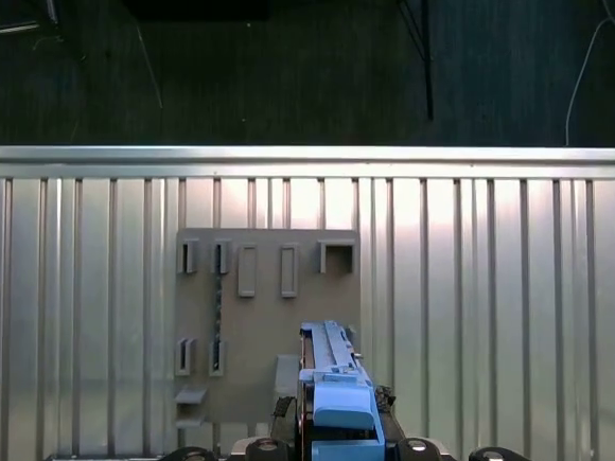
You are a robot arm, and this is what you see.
<question>Now find how far the spot at pixel <411, 83> is from the spot at pixel <25, 17>. I need it in m. No need to be exact.</question>
<answer>1.2 m</answer>
<question>Now find how far the spot at pixel <27, 181> is from the spot at pixel <303, 99>. I need it in m. No need to be exact.</question>
<answer>1.0 m</answer>
<question>Now find how far the spot at pixel <464, 68> is from the spot at pixel <551, 35>. I need it in m. No need to be exact.</question>
<answer>0.3 m</answer>
<question>Is the spot at pixel <25, 17> set back farther from the camera than the spot at pixel <441, 193>?</question>
<answer>yes</answer>
<question>Of the spot at pixel <27, 181> and the spot at pixel <464, 68>, which is a longer way from the camera?</question>
<answer>the spot at pixel <464, 68></answer>
<question>How far back from the lens is the spot at pixel <303, 99> in m? No need to be exact.</question>
<answer>1.3 m</answer>
<question>Tell me the distance between the camera and the spot at pixel <411, 83>. I need it in m. No need to be exact.</question>
<answer>1.3 m</answer>
